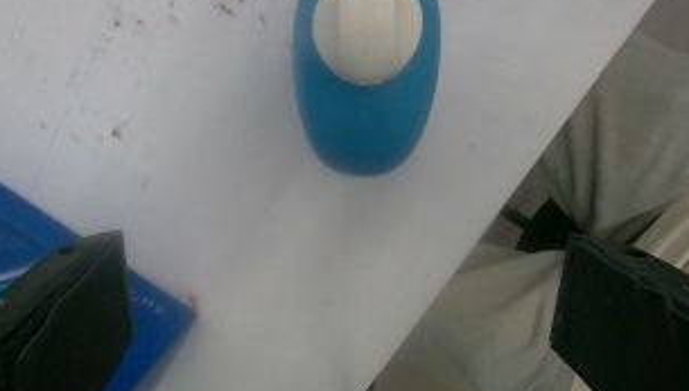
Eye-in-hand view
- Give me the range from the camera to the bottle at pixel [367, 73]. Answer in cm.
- Depth: 15.3 centimeters.
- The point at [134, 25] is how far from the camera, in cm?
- About 33.3 centimeters from the camera.
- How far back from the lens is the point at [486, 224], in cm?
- Its depth is about 34.7 centimeters.
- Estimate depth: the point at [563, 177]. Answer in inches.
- It's about 20.4 inches away.
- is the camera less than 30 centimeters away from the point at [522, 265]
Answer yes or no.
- No.
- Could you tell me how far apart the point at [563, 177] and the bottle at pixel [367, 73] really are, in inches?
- The distance is about 16.6 inches.
